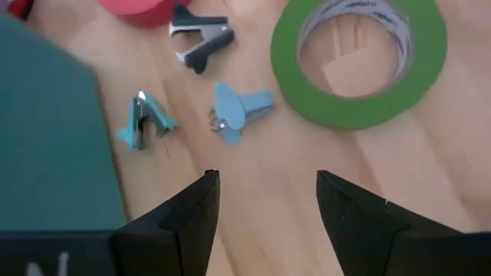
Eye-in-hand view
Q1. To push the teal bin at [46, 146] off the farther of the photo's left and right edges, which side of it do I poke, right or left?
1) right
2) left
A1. 2

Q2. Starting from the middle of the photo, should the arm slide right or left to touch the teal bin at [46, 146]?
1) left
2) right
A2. 1

